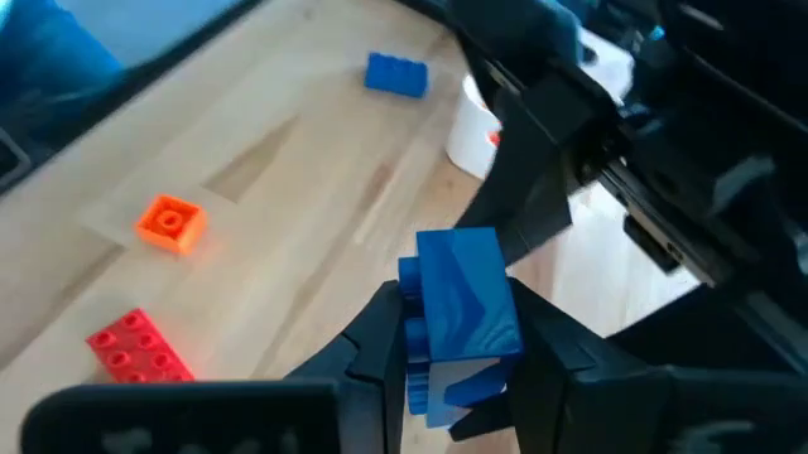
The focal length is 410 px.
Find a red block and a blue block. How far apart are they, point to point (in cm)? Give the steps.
Red block: at (139, 358), depth ≈ 24.3 cm
Blue block: at (397, 76), depth ≈ 42.6 cm
Gap across the image ≈ 27.9 cm
Depth gap = 42.6 − 24.3 = 18.3 cm
Total distance = √(gap across the image² + depth gap²) = √(27.9² + 18.3²) = 33.4 cm
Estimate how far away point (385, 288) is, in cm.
10.2
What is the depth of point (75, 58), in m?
0.35
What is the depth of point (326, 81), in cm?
42.4
